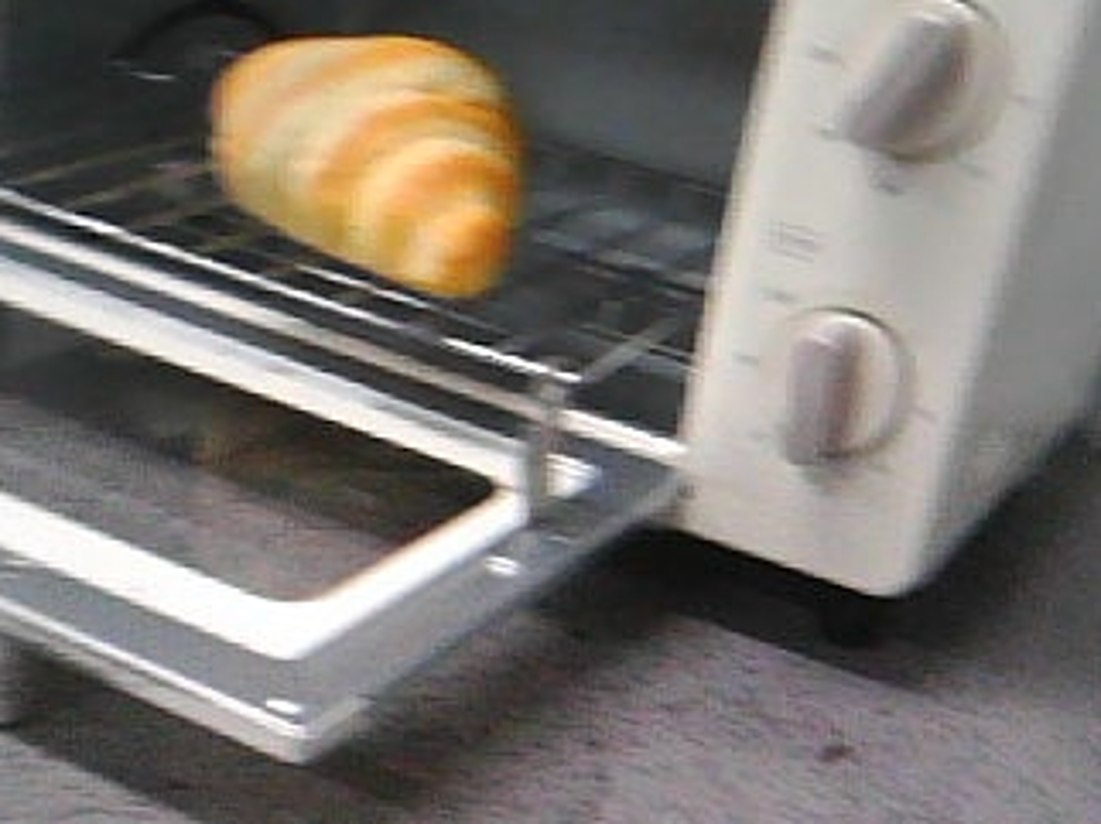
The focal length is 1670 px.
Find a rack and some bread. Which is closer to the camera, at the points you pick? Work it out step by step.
Rack: pixel (76, 182), depth ≈ 56.8 cm
Bread: pixel (370, 148), depth ≈ 42.9 cm
Comparison: 42.9 < 56.8
Answer: bread
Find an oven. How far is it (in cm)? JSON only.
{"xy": [842, 56], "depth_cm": 37.9}
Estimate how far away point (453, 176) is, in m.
0.422
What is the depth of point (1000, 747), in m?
0.410
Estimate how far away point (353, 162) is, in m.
0.428
